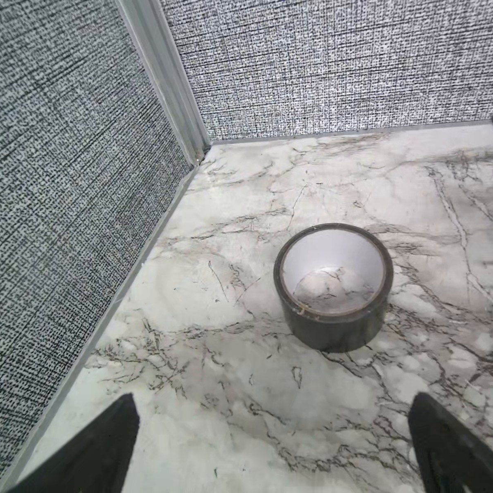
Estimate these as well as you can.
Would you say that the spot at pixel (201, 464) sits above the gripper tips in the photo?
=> No.
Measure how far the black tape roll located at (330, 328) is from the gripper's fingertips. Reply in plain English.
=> About 0.114 m from the black tape roll.
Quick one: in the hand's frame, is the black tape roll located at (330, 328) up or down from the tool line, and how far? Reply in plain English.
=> You'd move 0.047 m down.
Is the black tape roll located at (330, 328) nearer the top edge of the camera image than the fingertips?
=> Yes.
